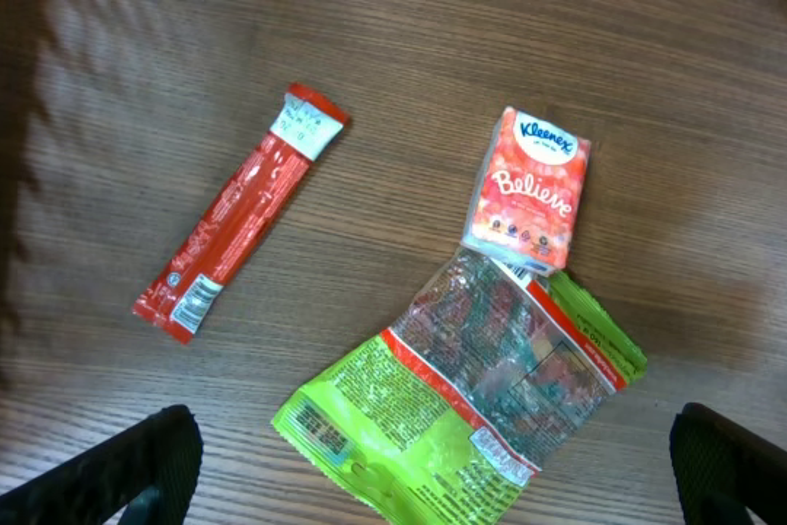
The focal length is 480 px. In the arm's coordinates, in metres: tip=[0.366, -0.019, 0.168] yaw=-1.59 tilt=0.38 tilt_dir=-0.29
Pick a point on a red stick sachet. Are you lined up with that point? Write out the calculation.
Red stick sachet: pixel (172, 304)
Spot straight below the gripper: (403, 294)
Offset right in the image ≈ -0.124 m
Offset up in the image ≈ -0.003 m
Image right, in the arm's axes = (cos(yaw), sin(yaw)) = (cos(-1.59), sin(-1.59)) = (-0.019, -1.000)
Image up, in the arm's axes = (-sin(yaw), cos(yaw)) = (1.000, -0.019)
Move = offset right * image right + offset up * image up = -0.124 * (-0.019, -1.000) + (-0.003) * (1.000, -0.019) = (-0.001, 0.124) m
Target = tip + move = (0.366, -0.019) + (-0.001, 0.124) = (0.365, 0.105) m
Length of the move = sqrt((-0.001)^2 + 0.124^2) = 0.124 m
Lined up (within 0.02 m)? 0.124 >= 0.02, so no
